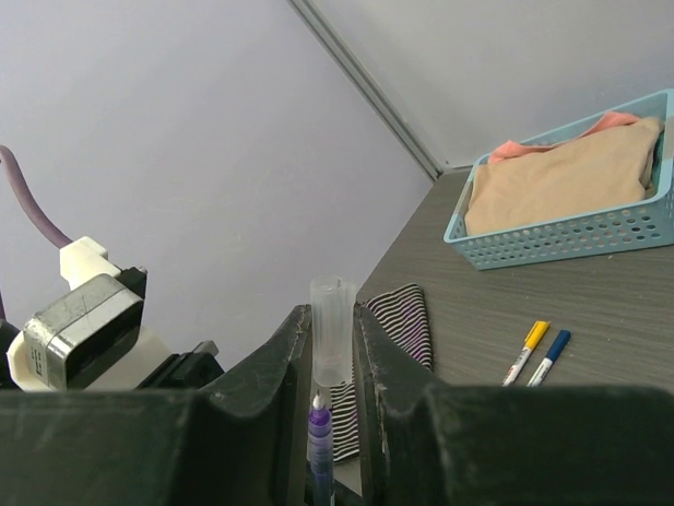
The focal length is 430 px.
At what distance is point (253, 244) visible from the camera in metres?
0.857

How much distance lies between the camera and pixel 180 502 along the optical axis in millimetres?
34

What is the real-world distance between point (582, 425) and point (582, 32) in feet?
2.368

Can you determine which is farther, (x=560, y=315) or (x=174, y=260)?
(x=174, y=260)

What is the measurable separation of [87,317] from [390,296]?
2.067ft

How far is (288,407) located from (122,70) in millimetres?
816

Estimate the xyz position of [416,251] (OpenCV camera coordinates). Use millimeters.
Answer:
(158, -2, 851)

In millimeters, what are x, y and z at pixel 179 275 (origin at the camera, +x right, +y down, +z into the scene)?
(-291, 43, 792)

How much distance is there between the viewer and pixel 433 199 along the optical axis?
3.117 ft

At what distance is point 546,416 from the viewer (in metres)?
0.033

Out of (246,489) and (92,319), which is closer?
(246,489)

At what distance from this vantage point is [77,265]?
8.02 inches

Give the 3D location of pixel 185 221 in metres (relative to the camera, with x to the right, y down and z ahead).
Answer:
(-0.280, -0.058, 0.791)

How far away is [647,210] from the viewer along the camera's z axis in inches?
18.38

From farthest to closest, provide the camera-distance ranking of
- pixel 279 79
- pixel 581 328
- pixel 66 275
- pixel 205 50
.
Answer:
1. pixel 279 79
2. pixel 205 50
3. pixel 581 328
4. pixel 66 275

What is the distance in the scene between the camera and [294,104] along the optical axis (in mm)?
879

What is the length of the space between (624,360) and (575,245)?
0.165 m

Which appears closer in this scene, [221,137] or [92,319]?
[92,319]

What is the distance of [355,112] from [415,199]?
25.3 cm

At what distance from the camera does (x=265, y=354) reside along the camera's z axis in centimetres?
9.7

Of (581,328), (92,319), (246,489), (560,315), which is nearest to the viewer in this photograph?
(246,489)

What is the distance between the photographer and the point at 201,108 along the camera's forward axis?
0.792 metres

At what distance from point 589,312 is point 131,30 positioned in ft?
2.694
